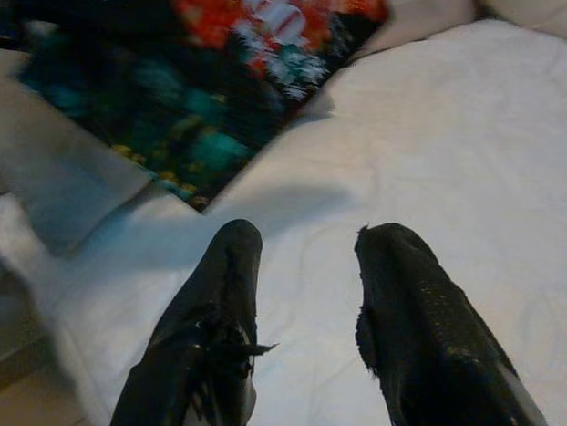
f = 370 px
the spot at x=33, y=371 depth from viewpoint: 87.0 cm.
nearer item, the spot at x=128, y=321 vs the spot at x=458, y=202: The spot at x=128, y=321.
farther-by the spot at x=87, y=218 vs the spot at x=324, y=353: 7.9 cm.
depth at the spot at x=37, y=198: 30.8 cm.
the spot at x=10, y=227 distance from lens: 30.8 cm.
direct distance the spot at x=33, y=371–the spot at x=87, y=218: 77.3 cm.
